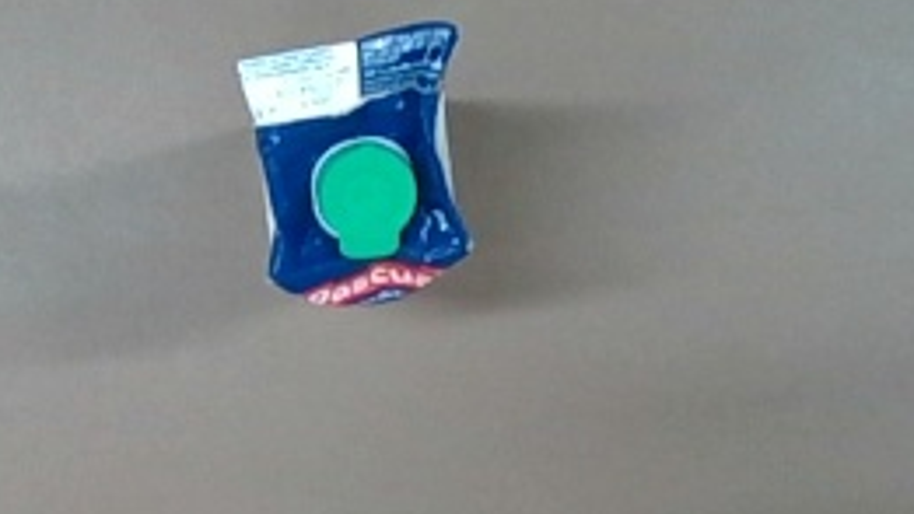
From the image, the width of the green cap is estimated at 3 cm.
